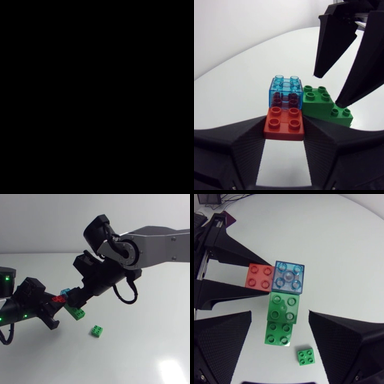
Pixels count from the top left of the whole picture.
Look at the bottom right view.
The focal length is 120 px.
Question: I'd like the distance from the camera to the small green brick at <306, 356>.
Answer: approximately 21.0 centimetres

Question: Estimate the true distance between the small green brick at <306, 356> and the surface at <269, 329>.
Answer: approximately 12.8 centimetres

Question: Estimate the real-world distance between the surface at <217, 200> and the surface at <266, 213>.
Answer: approximately 33.3 centimetres

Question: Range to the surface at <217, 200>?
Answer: approximately 43.8 centimetres

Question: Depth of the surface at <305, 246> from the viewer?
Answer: approximately 33.7 centimetres

